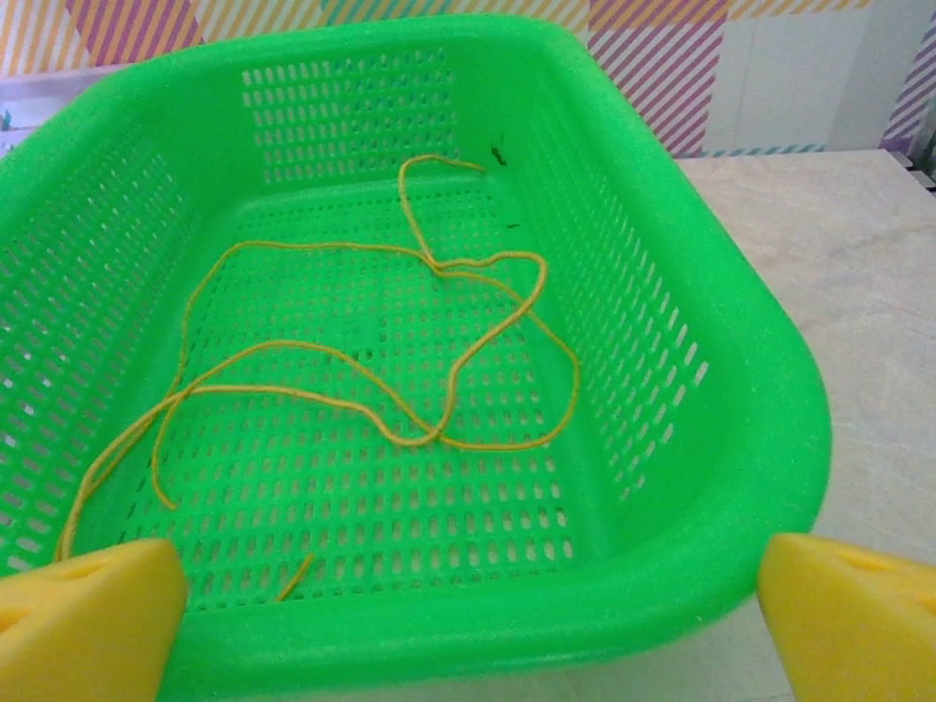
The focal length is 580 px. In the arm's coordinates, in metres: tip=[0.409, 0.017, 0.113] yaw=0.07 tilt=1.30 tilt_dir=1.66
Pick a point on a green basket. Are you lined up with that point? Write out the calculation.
Green basket: pixel (595, 544)
Going straight down, the gripper lands at: (474, 595)
Offset right in the image ~ 0.036 m
Offset up in the image ~ 0.056 m
Image right, in the arm's axes = (cos(yaw), sin(yaw)) = (cos(0.07), sin(0.07)) = (0.998, 0.070)
Image up, in the arm's axes = (-sin(yaw), cos(yaw)) = (-0.070, 0.998)
Move = offset right * image right + offset up * image up = 0.036 * (0.998, 0.070) + 0.056 * (-0.070, 0.998) = (0.032, 0.058) m
Goal = tip + move = (0.409, 0.017) + (0.032, 0.058) = (0.441, 0.075) m
Distance to move = sqrt(0.032**2 + 0.058**2) = 0.066 m
Lined up (within 0.02 m)? 0.066 >= 0.02, so no
